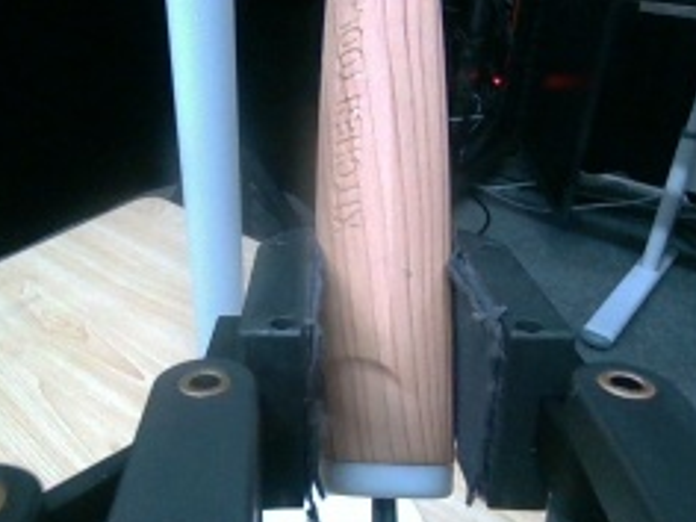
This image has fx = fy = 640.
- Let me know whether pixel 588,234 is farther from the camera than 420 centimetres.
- no
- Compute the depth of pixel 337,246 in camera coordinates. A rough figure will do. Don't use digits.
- ten centimetres
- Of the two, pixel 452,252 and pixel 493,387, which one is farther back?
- pixel 452,252
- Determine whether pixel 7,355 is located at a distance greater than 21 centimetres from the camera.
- yes
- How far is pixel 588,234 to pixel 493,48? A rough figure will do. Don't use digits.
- sixty-four centimetres
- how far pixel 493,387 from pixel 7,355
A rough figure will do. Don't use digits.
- fifty centimetres
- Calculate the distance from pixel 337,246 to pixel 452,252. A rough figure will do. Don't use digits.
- two centimetres
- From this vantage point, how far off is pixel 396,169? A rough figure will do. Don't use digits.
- nine centimetres
